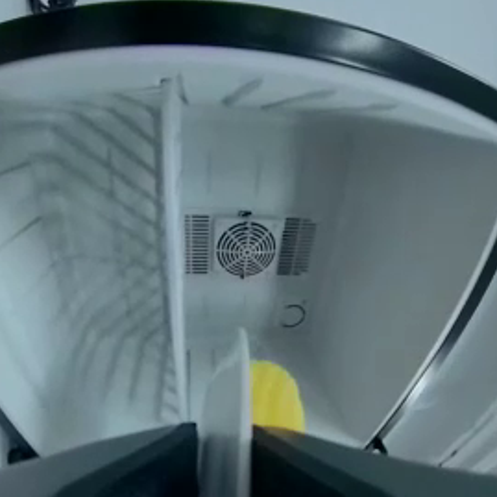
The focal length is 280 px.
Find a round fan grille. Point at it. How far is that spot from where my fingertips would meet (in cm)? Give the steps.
Where the fingertips would meet: pixel (247, 419), depth: about 11.0 cm
Round fan grille: pixel (248, 248), depth: about 37.4 cm
Forward = object depth - fingertip depth = 37.4 - 11.0 = 26.4 cm
Right of the fingertips: about 2.0 cm
Down from the fingertips: about -11.1 cm
Distance = sqrt(forward^2 + right^2 + down^2) = sqrt(26.4^2 + 2.0^2 + (-11.1)^2) = 28.7 cm
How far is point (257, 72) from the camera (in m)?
0.11
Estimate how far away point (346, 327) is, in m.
0.37
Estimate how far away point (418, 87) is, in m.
0.11
